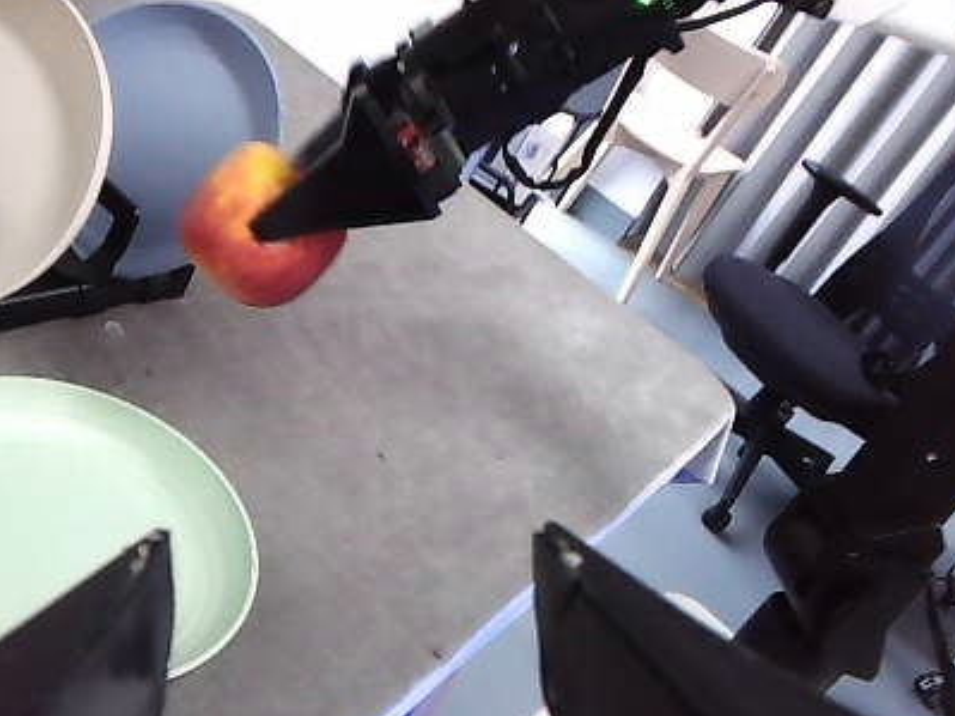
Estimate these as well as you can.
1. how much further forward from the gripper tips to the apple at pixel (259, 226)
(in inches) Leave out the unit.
14
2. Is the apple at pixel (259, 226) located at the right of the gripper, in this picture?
no
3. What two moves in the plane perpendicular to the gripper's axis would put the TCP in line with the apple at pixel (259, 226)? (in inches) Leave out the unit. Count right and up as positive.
-2, -2
